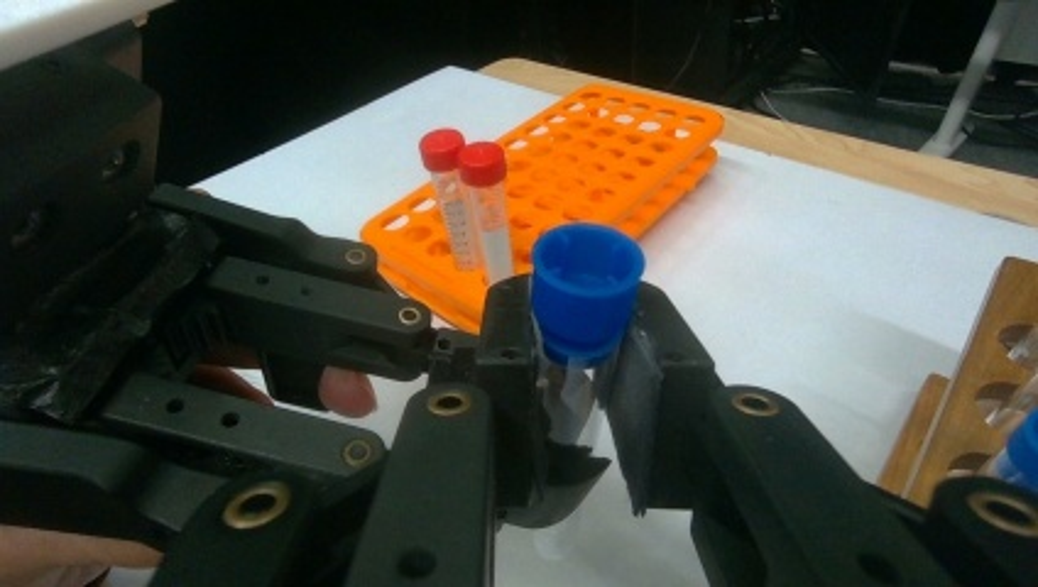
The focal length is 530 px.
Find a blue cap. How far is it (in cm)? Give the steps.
Location: (588, 260)
Edges: (587, 226), (587, 363)
Apparent size = 363 - 226 = 137 px
Actual size ≈ 1.9 cm
Depth = focal length · actual size / apparent size = 530 · 1.9 / 137 = 7.4 cm
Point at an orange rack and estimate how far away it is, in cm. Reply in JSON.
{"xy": [610, 152], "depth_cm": 36.0}
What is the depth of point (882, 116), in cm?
160.9
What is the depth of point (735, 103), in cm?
170.9
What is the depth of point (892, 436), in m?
0.24
